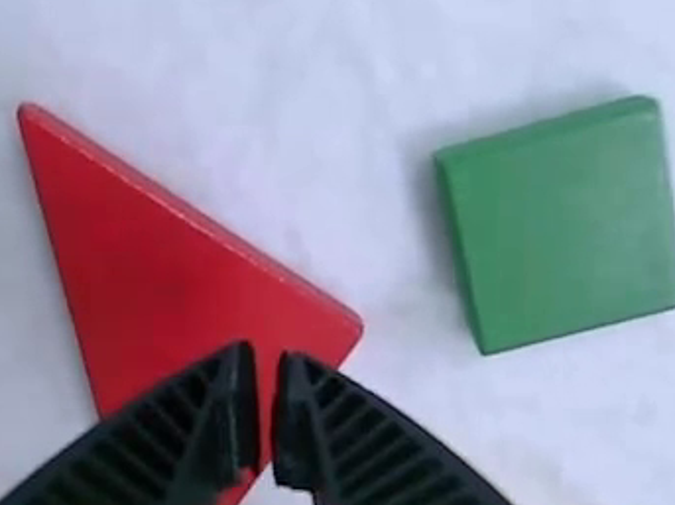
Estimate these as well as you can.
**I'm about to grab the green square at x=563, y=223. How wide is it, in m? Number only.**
0.04

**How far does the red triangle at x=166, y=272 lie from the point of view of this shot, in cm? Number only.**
15

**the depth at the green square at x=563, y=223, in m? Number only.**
0.14

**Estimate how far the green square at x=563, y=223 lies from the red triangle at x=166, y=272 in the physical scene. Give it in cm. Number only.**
7

